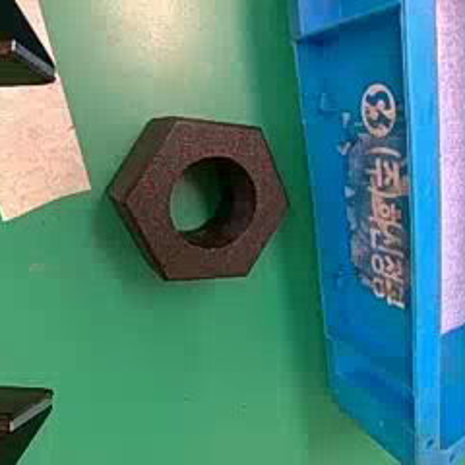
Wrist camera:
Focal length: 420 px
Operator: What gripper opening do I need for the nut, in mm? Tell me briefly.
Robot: Side to side, the width of the nut is about 97 millimeters.
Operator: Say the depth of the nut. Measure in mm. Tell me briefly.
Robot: The nut appears at a camera distance of 234 millimeters.
